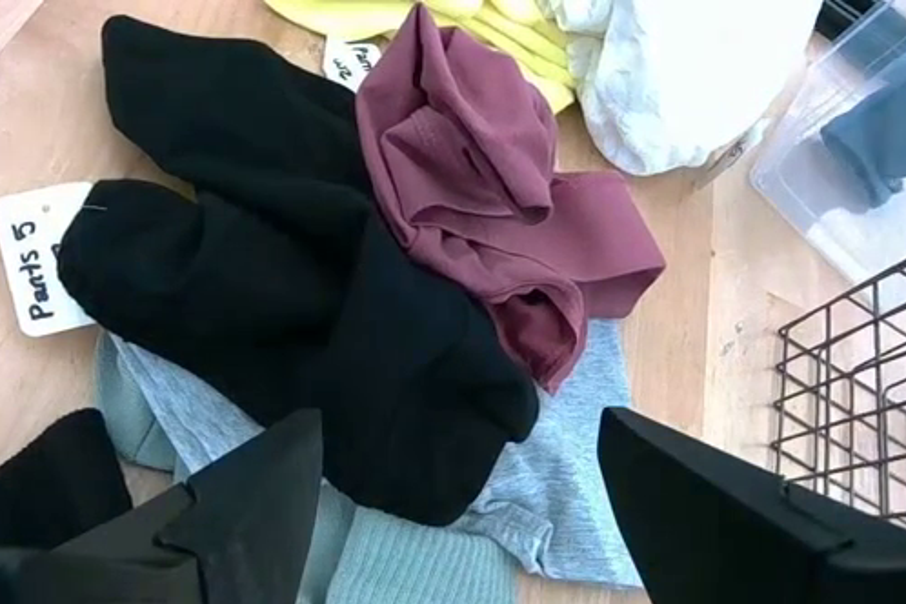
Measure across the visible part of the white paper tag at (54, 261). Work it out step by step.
Real size ≈ 5.0 cm
Edge pixels: (40, 190), (67, 328)
Apparent size = √((67 - 40)² + (328 - 190)²) = 141 px
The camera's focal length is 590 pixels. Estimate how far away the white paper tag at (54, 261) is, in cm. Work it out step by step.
Distance = focal length × real size / apparent size = 590 × 5.0 / 141 = 20.9 cm
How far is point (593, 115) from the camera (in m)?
0.34
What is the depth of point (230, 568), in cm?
6.5
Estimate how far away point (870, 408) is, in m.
0.37
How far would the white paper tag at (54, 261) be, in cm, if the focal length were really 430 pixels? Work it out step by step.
Distance = focal length × real size / apparent size = 430 × 5.0 / 141 = 15.2 cm
